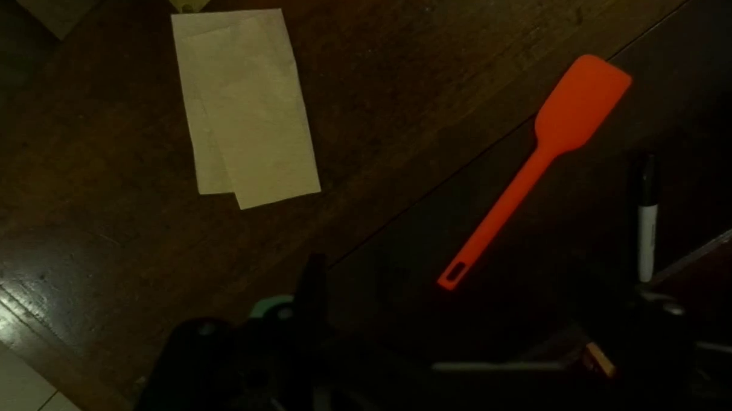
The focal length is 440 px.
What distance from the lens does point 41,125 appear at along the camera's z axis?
445 millimetres

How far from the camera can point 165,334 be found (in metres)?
0.52

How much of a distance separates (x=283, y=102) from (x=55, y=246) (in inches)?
12.10

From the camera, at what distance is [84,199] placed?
46.7 cm

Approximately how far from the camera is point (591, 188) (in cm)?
43.5

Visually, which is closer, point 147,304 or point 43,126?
point 43,126

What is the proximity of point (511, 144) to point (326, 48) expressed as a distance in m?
0.20

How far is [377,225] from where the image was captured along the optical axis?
45.9 cm

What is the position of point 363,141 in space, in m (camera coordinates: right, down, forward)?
(-0.002, -0.062, 0.432)

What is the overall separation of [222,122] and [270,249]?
0.14m

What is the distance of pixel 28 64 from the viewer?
43.0 centimetres

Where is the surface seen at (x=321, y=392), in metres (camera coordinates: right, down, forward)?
(-0.010, 0.041, 0.095)

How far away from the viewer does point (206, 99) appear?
423 millimetres

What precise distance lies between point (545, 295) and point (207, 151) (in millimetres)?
383

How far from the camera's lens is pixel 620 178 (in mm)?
431

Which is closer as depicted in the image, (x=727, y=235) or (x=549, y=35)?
(x=549, y=35)

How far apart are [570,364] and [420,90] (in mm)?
351

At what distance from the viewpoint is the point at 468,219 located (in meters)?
0.45

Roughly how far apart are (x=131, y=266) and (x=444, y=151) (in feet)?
1.19

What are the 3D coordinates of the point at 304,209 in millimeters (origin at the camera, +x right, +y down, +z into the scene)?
(-64, 4, 457)
